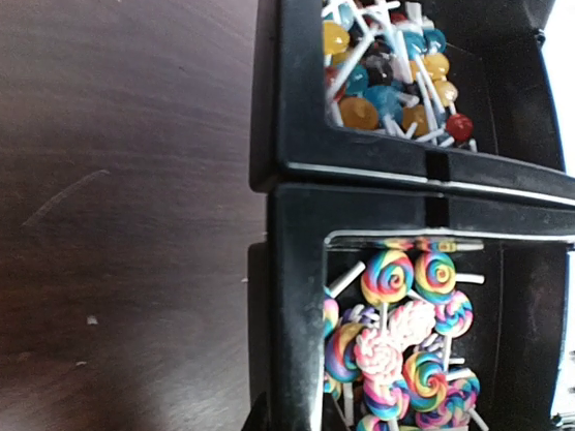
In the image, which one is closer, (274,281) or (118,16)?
(274,281)

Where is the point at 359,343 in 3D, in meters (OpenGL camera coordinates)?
(0.027, -0.048, -0.123)

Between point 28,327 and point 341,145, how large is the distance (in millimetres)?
145

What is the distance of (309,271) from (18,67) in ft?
0.56

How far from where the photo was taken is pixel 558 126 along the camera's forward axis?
144 millimetres

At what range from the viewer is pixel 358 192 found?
0.07 m

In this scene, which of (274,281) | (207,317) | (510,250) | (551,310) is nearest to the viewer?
(274,281)

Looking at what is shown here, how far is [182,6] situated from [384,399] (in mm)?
292

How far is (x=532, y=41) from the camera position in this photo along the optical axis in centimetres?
15.1

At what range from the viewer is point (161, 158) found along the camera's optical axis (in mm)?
202

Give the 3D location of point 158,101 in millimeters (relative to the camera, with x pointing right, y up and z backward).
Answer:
(-82, 73, -206)

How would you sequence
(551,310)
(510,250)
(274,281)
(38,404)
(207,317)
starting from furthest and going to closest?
(207,317), (510,250), (551,310), (38,404), (274,281)

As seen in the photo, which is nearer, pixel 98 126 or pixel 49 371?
pixel 49 371

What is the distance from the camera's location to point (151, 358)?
0.547ft

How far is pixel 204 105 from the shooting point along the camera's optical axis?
243 millimetres

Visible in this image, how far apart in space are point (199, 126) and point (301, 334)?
0.20 meters

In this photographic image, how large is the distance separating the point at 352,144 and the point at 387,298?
0.287 feet

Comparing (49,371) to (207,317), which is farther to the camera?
(207,317)

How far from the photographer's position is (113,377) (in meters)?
0.14

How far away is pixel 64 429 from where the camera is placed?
0.376ft

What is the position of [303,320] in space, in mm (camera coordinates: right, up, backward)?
(3, -20, -63)

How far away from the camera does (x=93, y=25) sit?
0.17 metres
